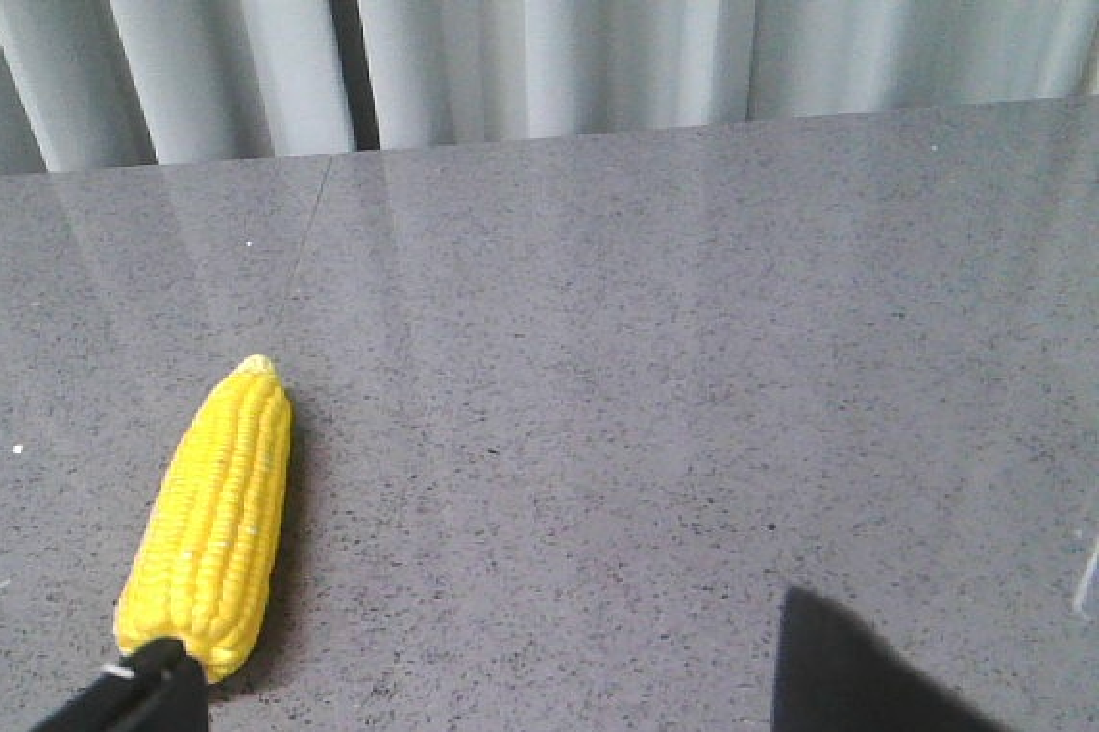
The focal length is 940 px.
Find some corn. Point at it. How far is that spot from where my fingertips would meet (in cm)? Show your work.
Where the fingertips would meet: pixel (502, 698), depth ≈ 11.7 cm
Corn: pixel (196, 590), depth ≈ 32.2 cm
Ahead = object depth - fingertip depth = 32.2 - 11.7 = 20.5 cm
Right of the fingertips ≈ -9.9 cm
Down from the fingertips ≈ 2.0 cm
Distance = √(ahead² + right² + down²) = √(20.5² + (-9.9)² + 2.0²) = 22.9 cm
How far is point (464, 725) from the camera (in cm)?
32.5
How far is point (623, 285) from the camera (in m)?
0.538
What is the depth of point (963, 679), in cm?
32.4
